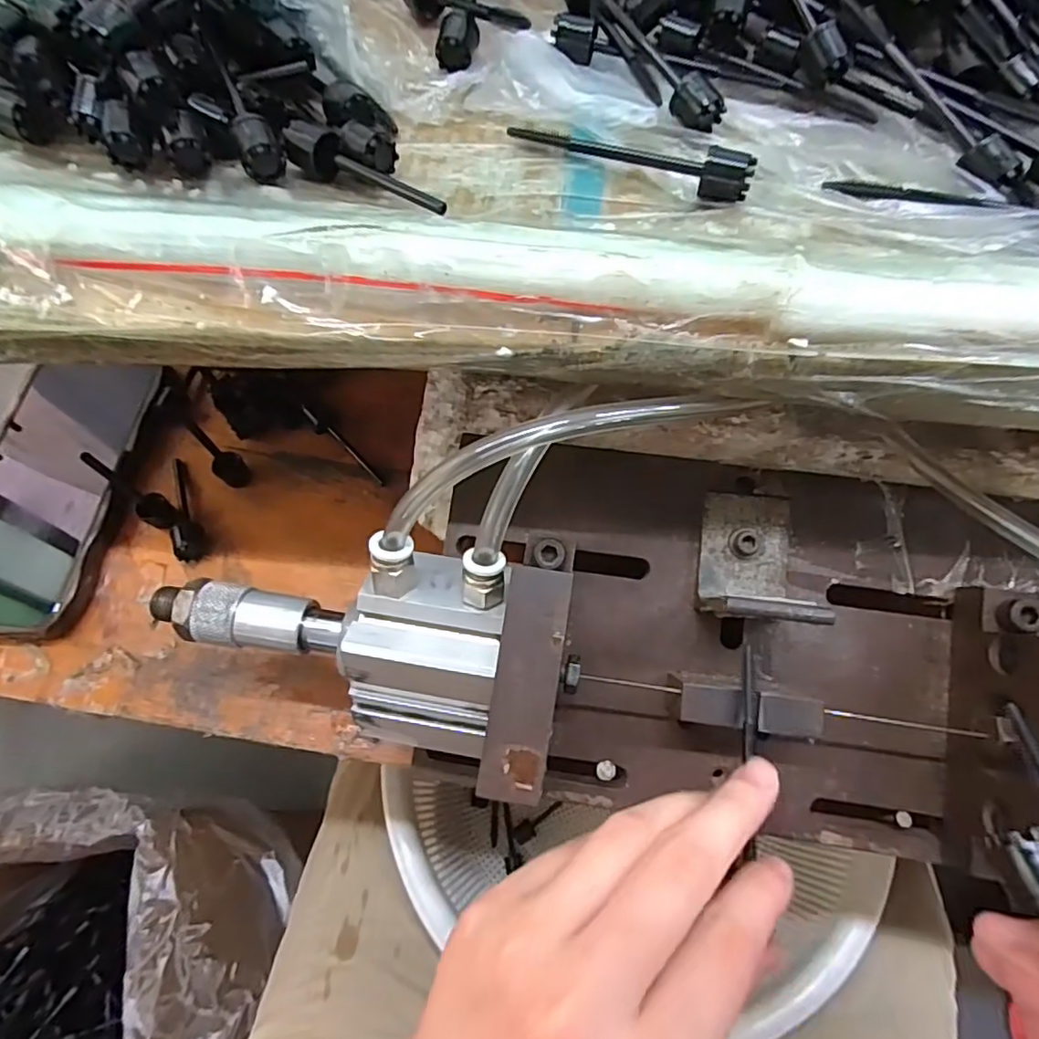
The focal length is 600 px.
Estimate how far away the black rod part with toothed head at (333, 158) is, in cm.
20.2
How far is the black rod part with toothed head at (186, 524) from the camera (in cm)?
31.4
